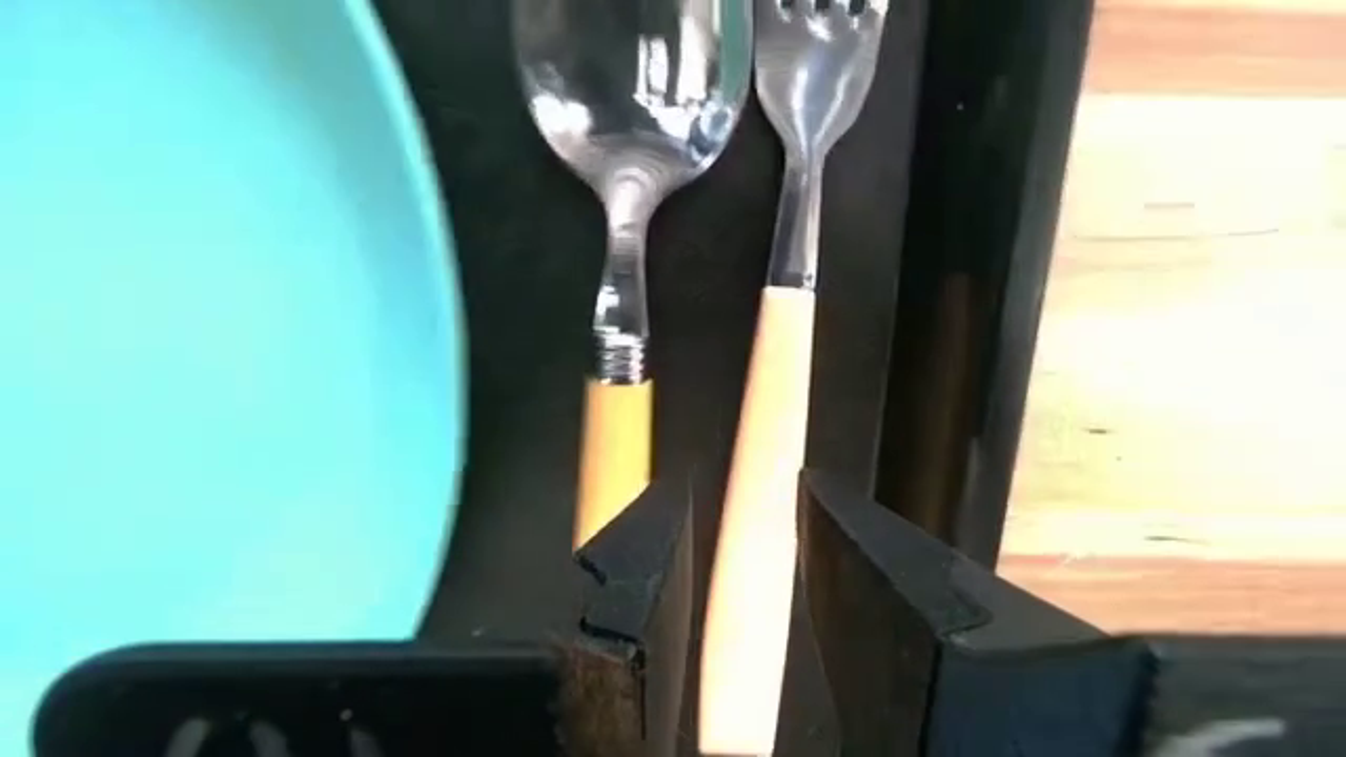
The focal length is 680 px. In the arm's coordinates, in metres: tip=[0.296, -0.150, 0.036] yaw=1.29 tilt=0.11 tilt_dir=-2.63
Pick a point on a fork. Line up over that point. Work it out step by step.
Fork: pixel (762, 421)
Where the gripper would land: (748, 421)
Error right in the picture ≈ 0.002 m
Error up in the picture ≈ 0.001 m
Picture right, in the arm's axes = (cos(yaw), sin(yaw)) = (cos(1.29), sin(1.29)) = (0.277, 0.961)
Picture up, in the arm's axes = (-sin(yaw), cos(yaw)) = (-0.961, 0.277)
Move = error right × picture right + error up × picture up = 0.002 × (0.277, 0.961) + 0.001 × (-0.961, 0.277) = (0.000, 0.002) m
Goal = tip + move = (0.296, -0.150) + (0.000, 0.002) = (0.296, -0.148) m
Distance to move = √(0.000² + 0.002²) = 0.002 m
Lined up before the move (within 0.02 m)? 0.002 < 0.02, so yes
